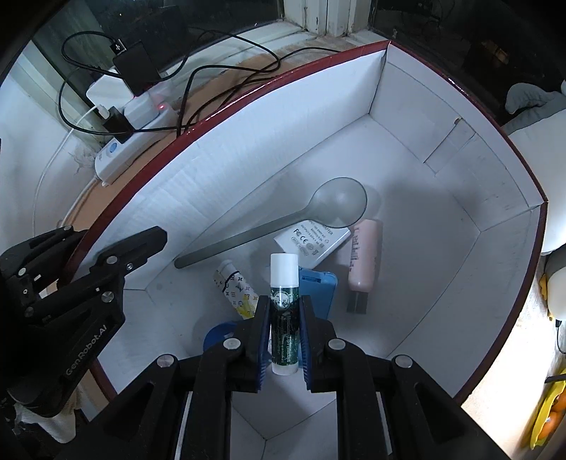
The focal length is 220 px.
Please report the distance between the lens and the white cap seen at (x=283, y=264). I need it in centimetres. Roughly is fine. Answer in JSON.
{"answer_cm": 11}
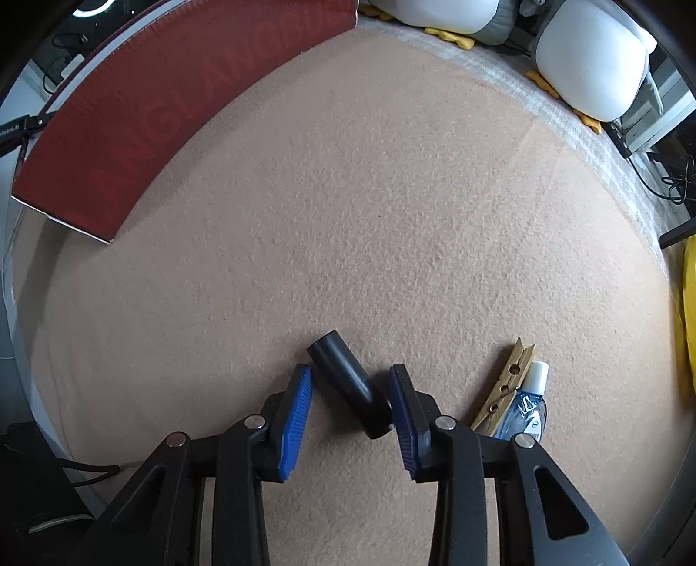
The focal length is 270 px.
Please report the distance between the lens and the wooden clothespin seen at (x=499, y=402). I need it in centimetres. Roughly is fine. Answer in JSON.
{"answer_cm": 11}
